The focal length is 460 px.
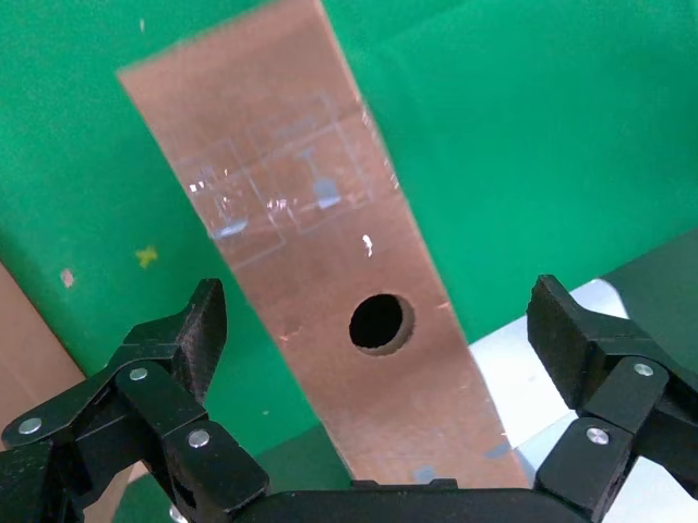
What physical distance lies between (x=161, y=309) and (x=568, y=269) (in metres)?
0.32

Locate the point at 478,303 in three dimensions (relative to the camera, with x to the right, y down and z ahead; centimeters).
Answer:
(10.5, 3.4, 38.1)

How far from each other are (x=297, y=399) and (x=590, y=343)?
26.8 cm

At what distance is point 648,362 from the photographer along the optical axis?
0.11 metres

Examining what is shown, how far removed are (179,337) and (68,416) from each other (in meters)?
0.03

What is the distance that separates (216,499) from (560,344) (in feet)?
0.34

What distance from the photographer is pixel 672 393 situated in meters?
0.11

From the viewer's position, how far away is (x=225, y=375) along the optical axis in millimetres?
337

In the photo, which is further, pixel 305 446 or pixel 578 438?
pixel 305 446

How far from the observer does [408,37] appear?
0.30 metres

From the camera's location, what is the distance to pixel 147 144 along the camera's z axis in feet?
0.97

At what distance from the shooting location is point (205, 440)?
86 millimetres

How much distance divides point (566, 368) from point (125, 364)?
11.5 cm

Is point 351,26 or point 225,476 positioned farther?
point 351,26

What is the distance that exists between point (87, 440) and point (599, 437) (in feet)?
0.33

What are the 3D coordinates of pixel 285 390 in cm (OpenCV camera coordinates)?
(-4.8, 9.7, 34.9)

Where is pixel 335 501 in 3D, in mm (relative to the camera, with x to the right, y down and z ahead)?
(-2, 37, 72)

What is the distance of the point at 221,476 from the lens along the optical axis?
7.8 centimetres

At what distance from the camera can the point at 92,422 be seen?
0.10 meters

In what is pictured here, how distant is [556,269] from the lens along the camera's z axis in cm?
38.2
